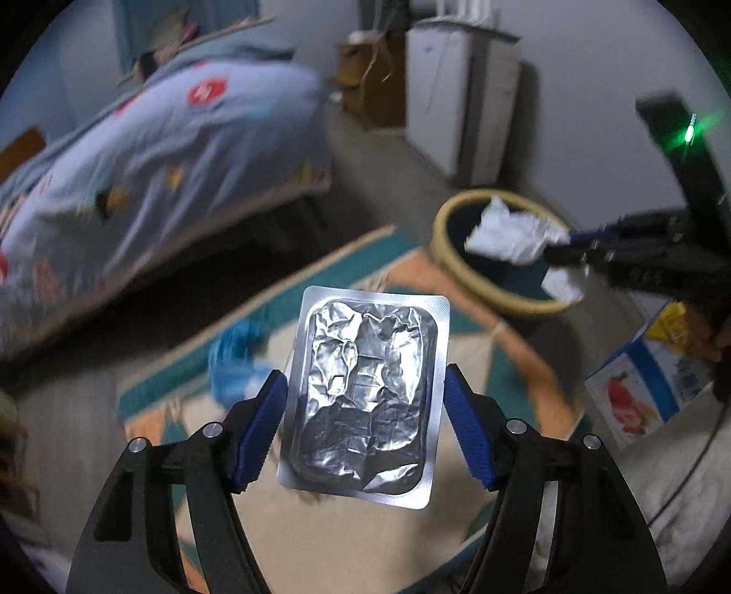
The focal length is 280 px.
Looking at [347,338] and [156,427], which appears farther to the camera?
[156,427]

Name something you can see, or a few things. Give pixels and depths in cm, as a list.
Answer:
- crumpled silver foil blister tray (363, 395): 11.8 cm

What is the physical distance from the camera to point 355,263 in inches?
15.84

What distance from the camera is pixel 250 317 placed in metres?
0.357

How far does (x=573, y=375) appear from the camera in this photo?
0.508 metres

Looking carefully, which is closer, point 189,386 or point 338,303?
point 338,303

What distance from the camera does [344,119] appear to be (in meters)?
1.437

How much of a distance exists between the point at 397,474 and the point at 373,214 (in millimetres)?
817

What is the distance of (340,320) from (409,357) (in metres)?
0.037

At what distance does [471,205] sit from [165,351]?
786mm

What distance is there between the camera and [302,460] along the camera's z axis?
0.109 meters

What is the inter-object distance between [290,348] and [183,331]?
486mm

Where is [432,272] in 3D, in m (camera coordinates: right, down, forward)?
(0.092, -0.041, 0.384)

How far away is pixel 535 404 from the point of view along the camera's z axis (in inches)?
10.61

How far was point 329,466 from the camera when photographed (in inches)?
4.22

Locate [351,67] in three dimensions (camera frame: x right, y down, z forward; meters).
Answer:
(-0.077, -1.210, 1.078)

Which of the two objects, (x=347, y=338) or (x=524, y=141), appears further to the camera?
(x=524, y=141)

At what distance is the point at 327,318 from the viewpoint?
13.3cm
